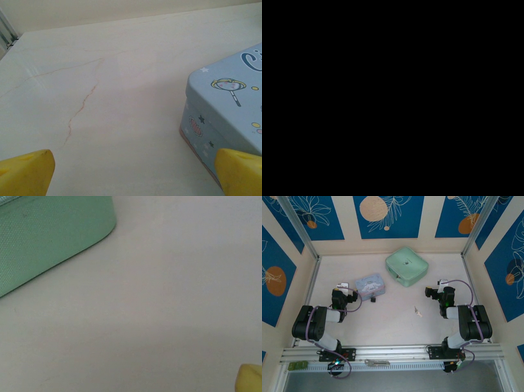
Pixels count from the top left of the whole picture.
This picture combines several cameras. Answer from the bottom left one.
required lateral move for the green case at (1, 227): left
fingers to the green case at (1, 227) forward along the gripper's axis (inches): 4.2
